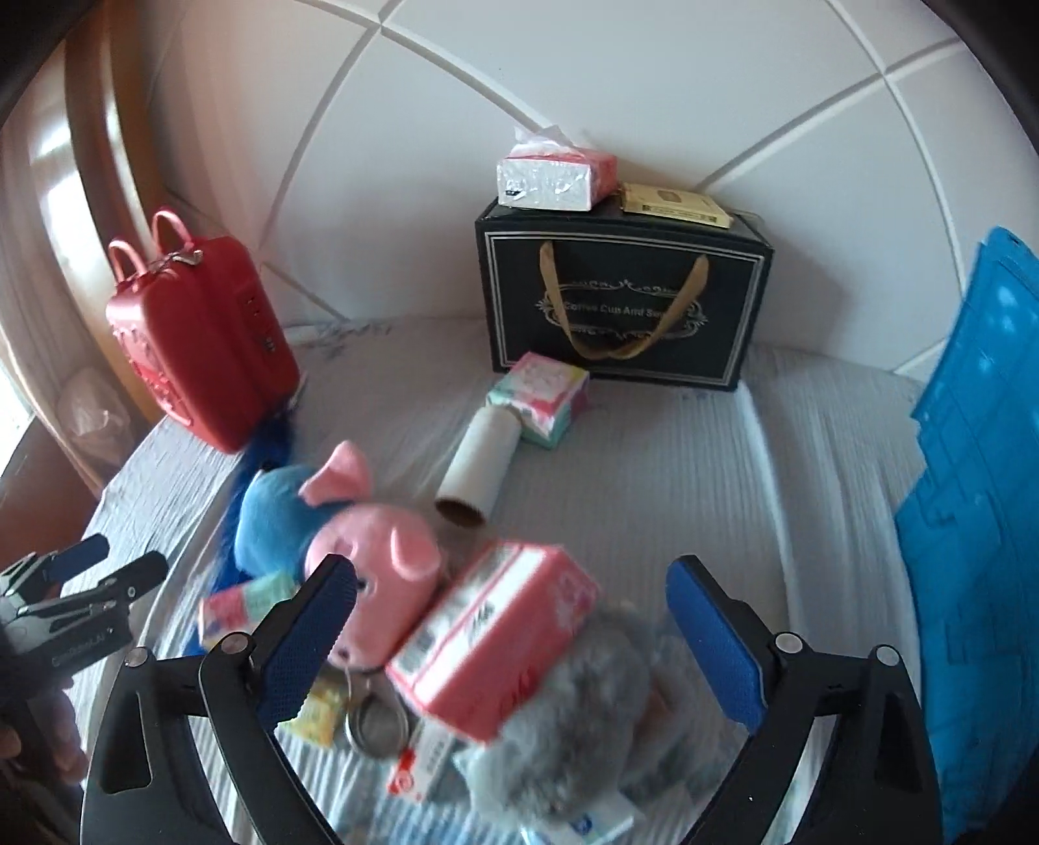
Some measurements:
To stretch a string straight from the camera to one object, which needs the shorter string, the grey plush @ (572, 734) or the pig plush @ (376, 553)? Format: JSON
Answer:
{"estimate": "the grey plush"}
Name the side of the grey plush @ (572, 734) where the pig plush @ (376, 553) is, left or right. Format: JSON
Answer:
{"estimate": "left"}
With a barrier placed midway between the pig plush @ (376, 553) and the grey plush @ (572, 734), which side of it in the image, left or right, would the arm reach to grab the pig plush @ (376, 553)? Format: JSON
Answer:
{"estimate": "left"}
